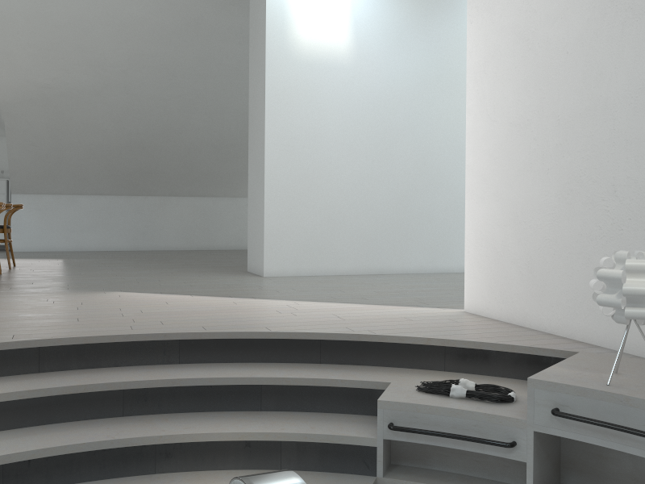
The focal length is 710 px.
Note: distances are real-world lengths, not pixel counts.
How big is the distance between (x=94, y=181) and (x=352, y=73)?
5.49m

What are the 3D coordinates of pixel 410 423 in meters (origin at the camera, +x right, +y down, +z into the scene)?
(0.39, 0.80, 3.20)

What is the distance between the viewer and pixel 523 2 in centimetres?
423

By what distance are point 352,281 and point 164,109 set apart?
483cm

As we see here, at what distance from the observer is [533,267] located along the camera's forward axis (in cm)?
418

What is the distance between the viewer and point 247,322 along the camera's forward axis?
4.33 m

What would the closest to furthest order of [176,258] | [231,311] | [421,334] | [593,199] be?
[593,199] → [421,334] → [231,311] → [176,258]

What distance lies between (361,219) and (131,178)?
518 cm

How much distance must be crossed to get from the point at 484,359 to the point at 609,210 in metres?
0.98

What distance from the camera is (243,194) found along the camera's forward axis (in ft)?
40.5

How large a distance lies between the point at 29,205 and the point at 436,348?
915 cm

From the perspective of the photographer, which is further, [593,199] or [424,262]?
[424,262]

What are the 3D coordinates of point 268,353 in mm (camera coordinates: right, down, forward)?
(-299, 621, 4007)

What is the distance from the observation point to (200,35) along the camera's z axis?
928cm

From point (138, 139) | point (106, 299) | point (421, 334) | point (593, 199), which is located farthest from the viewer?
point (138, 139)

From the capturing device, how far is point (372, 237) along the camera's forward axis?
7.72 metres

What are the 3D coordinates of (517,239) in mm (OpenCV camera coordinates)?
(1173, -18, 4324)

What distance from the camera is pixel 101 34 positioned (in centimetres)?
895

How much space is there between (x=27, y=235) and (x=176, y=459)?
29.6 ft

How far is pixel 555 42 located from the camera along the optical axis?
3.96m

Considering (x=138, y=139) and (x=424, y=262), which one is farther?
(x=138, y=139)

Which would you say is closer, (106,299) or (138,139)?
(106,299)

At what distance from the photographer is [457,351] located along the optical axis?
3.81m
